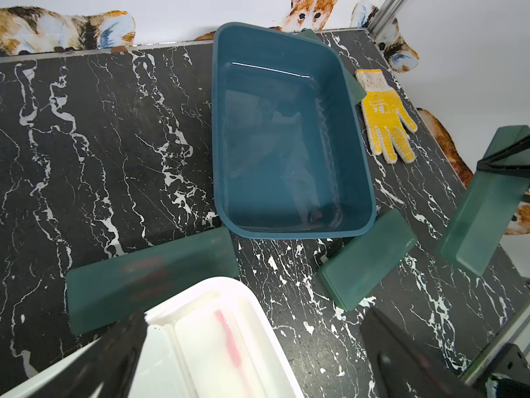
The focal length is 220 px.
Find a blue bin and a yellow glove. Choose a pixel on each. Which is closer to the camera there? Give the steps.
Blue bin: at (293, 180), depth ~ 39.7 cm
Yellow glove: at (383, 111), depth ~ 51.5 cm
Depths: 39.7 < 51.5
Closer: blue bin
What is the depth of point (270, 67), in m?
0.45
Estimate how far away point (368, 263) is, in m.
0.36
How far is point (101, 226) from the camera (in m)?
0.30
